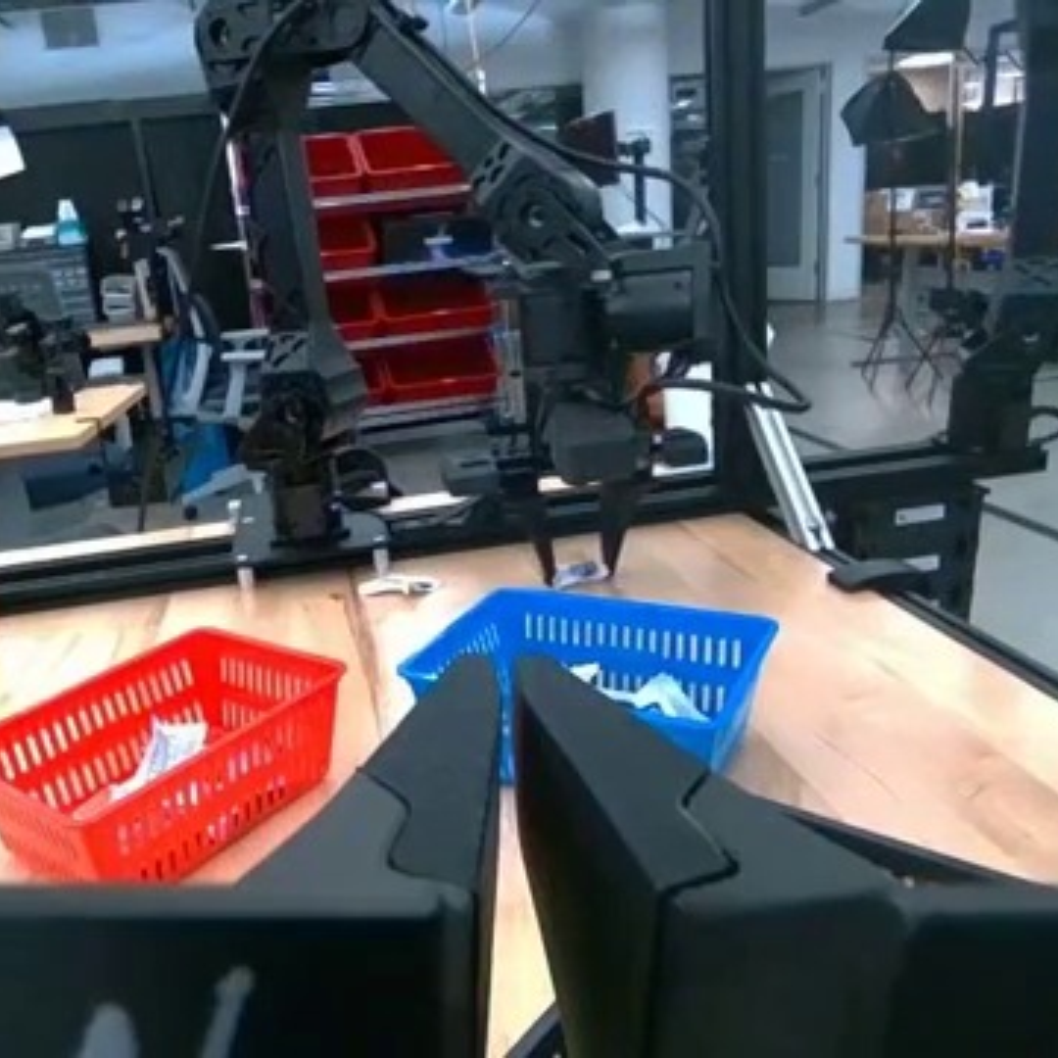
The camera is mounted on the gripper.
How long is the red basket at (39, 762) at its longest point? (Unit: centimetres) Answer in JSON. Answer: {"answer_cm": 15.8}
